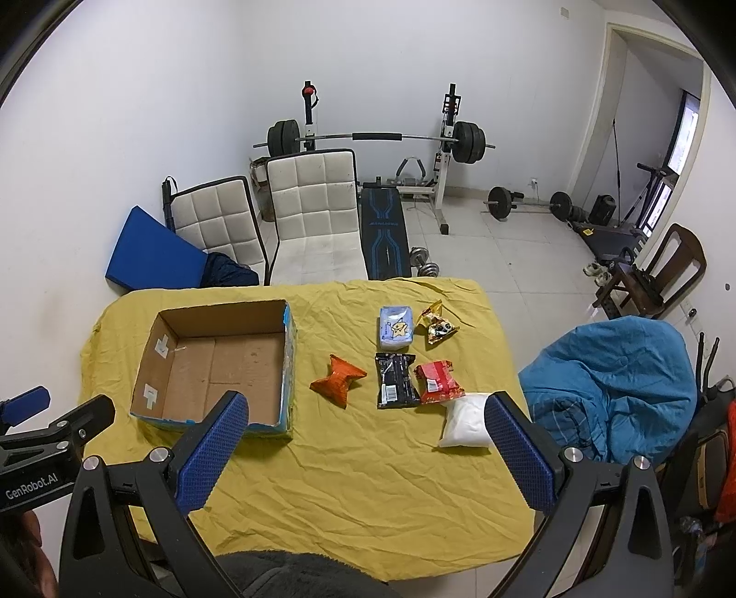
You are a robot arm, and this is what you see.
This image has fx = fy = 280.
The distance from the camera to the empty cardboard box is 563mm.
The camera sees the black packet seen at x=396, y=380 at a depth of 546mm.
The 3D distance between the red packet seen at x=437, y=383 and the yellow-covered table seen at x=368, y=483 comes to 224mm.
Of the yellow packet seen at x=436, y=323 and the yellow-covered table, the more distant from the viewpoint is the yellow packet.
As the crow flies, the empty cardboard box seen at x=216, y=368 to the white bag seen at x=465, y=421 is 523mm.
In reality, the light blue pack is 74mm wide.
